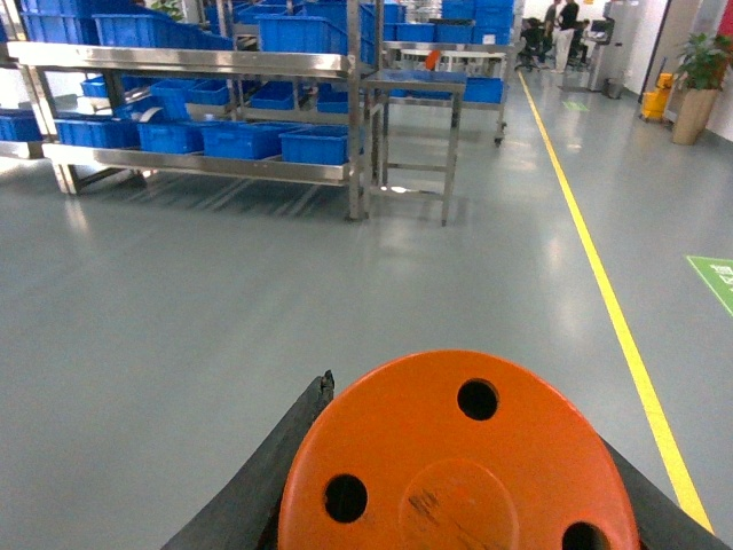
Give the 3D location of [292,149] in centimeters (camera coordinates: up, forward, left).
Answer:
(73.7, 248.8, 44.4)

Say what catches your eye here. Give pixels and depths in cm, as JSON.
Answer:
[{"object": "orange cap", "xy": [459, 460], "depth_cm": 6.6}]

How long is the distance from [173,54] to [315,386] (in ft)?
8.91

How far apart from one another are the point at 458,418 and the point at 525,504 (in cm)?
1.4

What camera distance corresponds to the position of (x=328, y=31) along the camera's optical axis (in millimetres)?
2208

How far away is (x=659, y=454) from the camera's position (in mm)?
1324

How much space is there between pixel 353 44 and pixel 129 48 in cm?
115.9

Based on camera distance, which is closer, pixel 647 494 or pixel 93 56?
pixel 647 494

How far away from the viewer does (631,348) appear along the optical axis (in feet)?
5.71

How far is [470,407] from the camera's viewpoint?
0.225 ft

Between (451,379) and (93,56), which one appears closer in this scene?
(451,379)

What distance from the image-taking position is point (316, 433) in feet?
0.22

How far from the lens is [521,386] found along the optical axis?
67 mm

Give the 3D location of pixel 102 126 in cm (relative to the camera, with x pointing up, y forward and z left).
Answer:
(91.2, 262.0, 155.8)

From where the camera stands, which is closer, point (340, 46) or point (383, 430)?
point (383, 430)

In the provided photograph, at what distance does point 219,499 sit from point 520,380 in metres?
0.05

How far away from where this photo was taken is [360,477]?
0.07m

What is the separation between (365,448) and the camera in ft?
0.22
